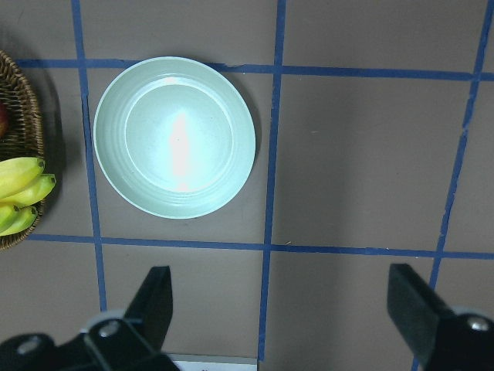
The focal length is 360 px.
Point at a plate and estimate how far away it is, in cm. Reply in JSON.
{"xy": [174, 134], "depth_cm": 45.3}
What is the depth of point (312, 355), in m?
0.556
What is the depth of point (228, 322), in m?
0.541
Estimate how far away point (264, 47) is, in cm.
42.6
